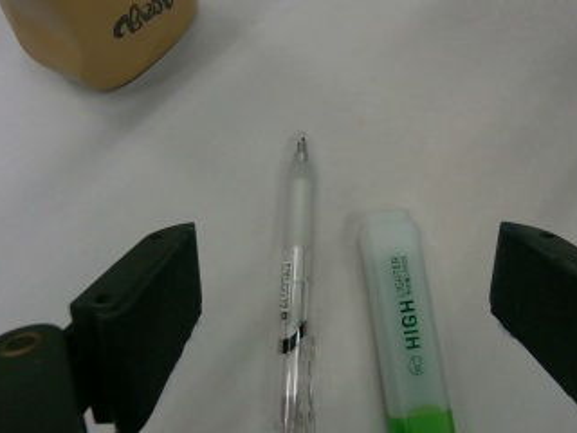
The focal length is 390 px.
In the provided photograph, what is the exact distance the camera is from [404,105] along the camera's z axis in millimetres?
192

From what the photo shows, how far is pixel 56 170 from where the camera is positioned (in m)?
0.182

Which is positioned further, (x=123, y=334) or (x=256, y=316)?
(x=256, y=316)

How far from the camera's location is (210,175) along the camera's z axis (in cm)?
18.2

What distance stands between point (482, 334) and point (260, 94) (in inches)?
5.91

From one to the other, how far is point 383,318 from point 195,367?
0.254 feet

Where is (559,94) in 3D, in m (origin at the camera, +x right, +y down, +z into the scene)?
(0.142, -0.064, 0.195)

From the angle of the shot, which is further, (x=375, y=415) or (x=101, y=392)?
(x=375, y=415)

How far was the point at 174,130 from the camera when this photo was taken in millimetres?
188

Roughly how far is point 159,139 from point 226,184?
39mm

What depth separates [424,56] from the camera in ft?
0.657

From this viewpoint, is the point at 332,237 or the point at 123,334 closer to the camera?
the point at 123,334

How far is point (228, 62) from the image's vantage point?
0.652 feet

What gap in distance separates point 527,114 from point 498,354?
120 mm

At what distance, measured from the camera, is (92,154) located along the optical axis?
0.605 ft

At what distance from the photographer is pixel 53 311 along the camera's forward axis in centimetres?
16.5

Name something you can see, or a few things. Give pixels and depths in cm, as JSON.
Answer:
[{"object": "pouch", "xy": [100, 35], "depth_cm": 16.0}, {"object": "pen", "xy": [294, 271], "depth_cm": 16.2}, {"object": "highlighter", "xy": [408, 316], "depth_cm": 15.1}]

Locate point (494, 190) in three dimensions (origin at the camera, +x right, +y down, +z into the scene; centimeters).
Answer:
(9.9, -1.3, 18.0)
